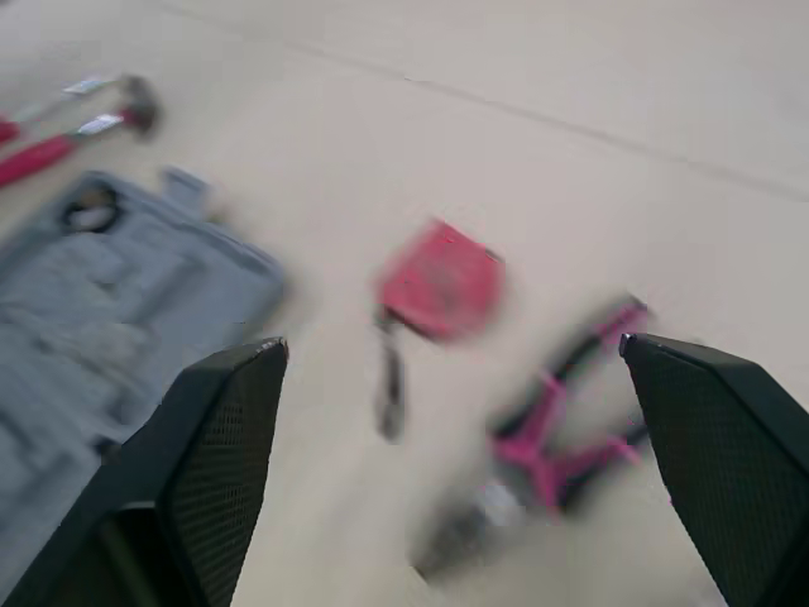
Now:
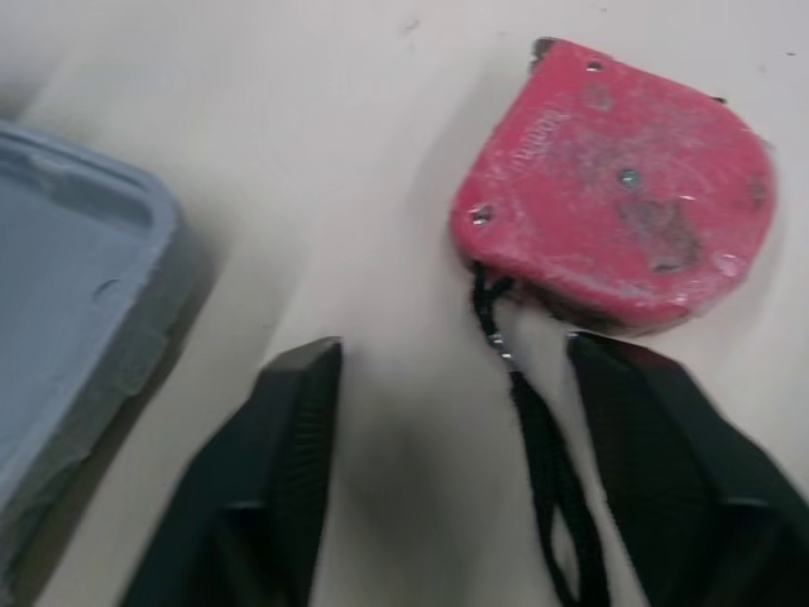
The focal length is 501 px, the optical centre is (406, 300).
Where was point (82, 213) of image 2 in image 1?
[245, 268]
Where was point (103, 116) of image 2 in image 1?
[257, 229]
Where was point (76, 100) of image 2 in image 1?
[248, 221]
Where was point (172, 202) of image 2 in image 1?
[278, 268]
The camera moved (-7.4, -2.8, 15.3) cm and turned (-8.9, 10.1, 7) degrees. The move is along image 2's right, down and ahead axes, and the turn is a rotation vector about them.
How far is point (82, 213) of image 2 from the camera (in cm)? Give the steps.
Match in image 1: (245, 268)
Lens distortion: small
Corrected for the turn = (245, 268) rotated by (8.9, -10.1, -7) degrees = (128, 211)
Disparity in x = 128 - 82 = 46 px
Pixels from centre = 128 - 406 = -278 px
Depth = (focal length * move right - pixels from centre * move ahead) / disparity = (501 * (-7.4) - (-278) * 15.3) / 46 = (-3707.4 - (-4253.4)) / 46 = 546 / 46 = 11.9 cm
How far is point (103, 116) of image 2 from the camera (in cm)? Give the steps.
Match in image 1: (257, 229)
Lens distortion: small
Corrected for the turn = (257, 229) rotated by (8.9, -10.1, -7) degrees = (134, 165)
Disparity in y = 165 - 116 = 49 px
Pixels from centre = 165 - 300 = -135 px
Depth = (focal length * move down - pixels from centre * move ahead) / disparity = (501 * (-2.8) - (-135) * 15.3) / 49 = (-1402.8 - (-2065.5)) / 49 = 662.7 / 49 = 13.5 cm
